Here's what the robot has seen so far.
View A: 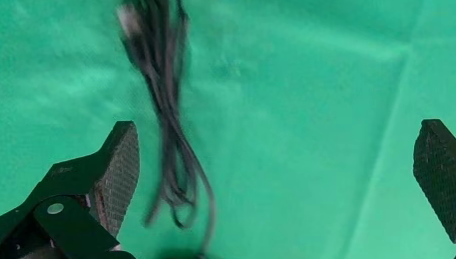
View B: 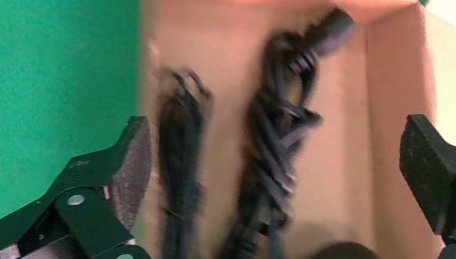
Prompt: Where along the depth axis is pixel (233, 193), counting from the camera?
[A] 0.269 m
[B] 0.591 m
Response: A

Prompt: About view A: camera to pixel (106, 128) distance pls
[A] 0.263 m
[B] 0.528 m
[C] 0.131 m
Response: A

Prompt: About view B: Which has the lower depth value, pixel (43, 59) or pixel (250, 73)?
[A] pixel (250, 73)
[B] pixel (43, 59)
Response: B

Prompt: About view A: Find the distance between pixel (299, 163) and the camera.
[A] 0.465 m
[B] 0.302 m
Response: B

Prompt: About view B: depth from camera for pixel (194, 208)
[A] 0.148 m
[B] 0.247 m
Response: B

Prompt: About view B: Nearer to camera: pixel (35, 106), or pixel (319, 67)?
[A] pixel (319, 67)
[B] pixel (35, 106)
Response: B

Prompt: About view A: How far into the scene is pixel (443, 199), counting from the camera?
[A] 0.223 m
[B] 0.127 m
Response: B

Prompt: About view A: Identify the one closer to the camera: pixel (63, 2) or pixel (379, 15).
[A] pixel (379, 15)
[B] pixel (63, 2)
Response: B

